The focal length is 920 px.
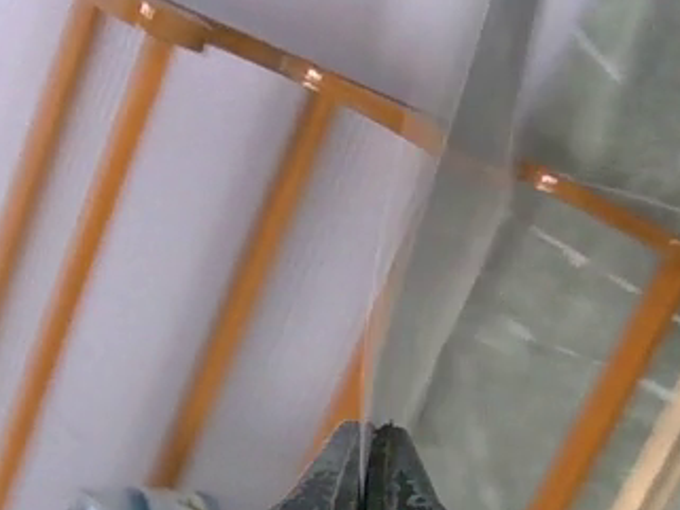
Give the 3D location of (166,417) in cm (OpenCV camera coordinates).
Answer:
(-10.4, 9.9, 55.6)

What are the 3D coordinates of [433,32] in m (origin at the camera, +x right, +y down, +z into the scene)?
(0.057, -0.132, 0.557)

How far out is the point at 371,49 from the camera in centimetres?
54.3

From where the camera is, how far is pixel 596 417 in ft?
1.65

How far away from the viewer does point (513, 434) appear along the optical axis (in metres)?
0.56

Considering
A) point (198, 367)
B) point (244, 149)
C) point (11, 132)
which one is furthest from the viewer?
point (198, 367)

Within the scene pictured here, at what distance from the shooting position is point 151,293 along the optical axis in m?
0.52

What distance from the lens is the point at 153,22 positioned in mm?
360

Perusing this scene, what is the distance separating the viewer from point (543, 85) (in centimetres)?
60.4

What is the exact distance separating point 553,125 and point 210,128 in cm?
22.6

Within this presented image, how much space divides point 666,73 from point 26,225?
1.187ft

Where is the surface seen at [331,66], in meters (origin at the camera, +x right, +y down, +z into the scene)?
(-0.003, -0.107, 0.535)

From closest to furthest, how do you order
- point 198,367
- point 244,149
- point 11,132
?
point 11,132, point 244,149, point 198,367

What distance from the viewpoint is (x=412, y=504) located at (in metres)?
0.10

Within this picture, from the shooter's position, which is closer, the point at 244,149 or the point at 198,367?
the point at 244,149

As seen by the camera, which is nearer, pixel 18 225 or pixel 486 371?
pixel 18 225

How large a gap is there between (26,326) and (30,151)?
0.09 m

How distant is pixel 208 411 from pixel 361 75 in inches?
8.74

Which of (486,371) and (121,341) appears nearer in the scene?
(121,341)

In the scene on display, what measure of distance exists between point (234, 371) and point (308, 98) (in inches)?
6.73

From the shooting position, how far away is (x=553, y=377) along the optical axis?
54.1cm

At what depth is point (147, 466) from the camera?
0.56 m

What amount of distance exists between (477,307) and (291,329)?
5.01 inches
